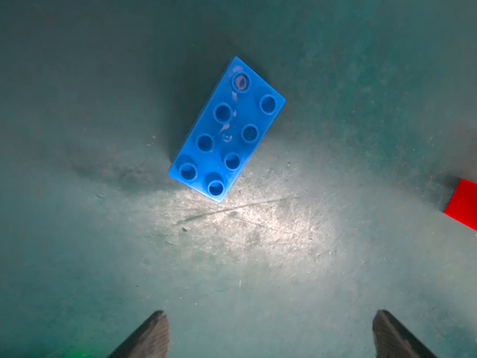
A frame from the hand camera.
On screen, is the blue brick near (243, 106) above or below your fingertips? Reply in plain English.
In the 2D image, the blue brick near (243, 106) is above the fingertips.
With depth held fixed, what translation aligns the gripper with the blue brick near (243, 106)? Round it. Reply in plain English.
The alignment correction needed for the blue brick near (243, 106) in the tool frame is 0.01 metres to the left and 0.07 metres up.
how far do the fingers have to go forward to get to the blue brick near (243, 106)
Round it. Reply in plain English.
The axial distance from the jaws to the blue brick near (243, 106) is 0.06 metres.
